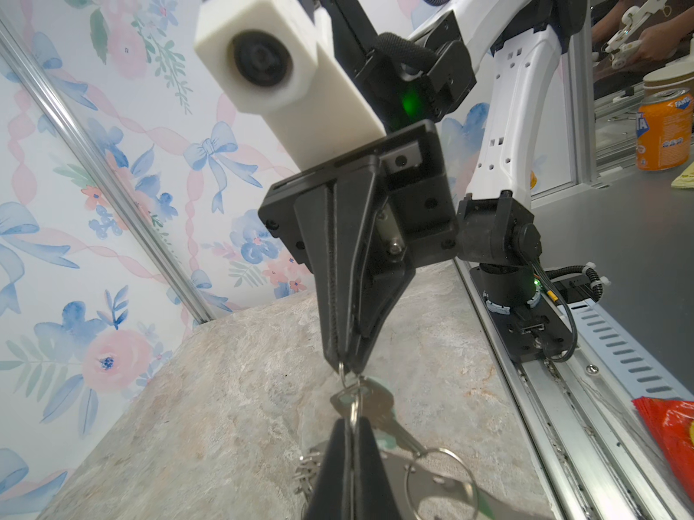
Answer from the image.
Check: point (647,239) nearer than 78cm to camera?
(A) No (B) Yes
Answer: (B) Yes
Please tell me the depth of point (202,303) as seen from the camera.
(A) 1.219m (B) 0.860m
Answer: (B) 0.860m
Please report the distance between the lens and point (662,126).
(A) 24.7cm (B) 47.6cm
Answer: (B) 47.6cm
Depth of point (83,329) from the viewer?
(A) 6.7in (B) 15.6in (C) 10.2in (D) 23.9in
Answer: (D) 23.9in
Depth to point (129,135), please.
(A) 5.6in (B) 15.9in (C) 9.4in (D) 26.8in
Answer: (D) 26.8in
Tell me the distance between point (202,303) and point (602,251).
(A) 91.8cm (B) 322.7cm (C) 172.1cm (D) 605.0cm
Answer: (A) 91.8cm
